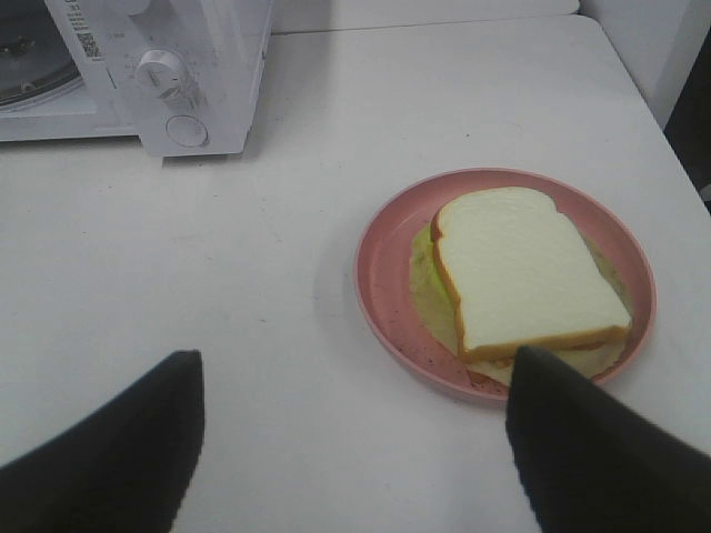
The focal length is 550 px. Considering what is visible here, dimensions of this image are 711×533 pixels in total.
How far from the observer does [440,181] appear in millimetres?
472

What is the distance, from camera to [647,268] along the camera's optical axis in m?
0.397

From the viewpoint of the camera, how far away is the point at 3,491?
0.068m

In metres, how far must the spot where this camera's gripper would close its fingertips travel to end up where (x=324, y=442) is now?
0.262

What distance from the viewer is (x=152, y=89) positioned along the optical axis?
45.5 centimetres

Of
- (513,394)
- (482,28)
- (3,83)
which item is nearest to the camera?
(513,394)

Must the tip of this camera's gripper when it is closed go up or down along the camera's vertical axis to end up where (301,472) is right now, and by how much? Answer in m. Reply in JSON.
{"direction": "down", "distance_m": 0.112}

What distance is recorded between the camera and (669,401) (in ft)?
1.199

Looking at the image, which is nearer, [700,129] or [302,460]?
[302,460]

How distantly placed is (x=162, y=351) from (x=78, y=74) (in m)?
0.299

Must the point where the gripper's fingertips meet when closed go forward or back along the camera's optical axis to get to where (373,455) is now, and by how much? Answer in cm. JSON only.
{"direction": "forward", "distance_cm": 23.5}

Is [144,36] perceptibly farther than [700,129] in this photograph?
No

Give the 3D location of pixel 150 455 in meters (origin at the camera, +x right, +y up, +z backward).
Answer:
(-0.033, -0.034, -0.091)

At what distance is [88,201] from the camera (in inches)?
20.66

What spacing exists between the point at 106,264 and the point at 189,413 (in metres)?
0.407

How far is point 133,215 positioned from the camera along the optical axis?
0.509m

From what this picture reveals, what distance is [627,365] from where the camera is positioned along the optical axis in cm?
35.0

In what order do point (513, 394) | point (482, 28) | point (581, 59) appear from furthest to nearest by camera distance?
1. point (482, 28)
2. point (581, 59)
3. point (513, 394)

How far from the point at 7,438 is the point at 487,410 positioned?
12.78 inches

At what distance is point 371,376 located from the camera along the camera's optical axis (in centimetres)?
39.0

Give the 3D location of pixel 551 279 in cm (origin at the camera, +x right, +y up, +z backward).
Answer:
(13.1, -2.3, -37.2)

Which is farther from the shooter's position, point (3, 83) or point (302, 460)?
point (3, 83)

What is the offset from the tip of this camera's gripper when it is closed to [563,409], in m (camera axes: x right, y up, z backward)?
(0.035, 0.004, 0.026)

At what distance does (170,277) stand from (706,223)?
443 millimetres

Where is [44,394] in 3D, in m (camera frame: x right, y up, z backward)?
(-0.221, -0.106, -0.399)

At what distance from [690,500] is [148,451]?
0.077m

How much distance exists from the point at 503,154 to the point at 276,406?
31.5cm
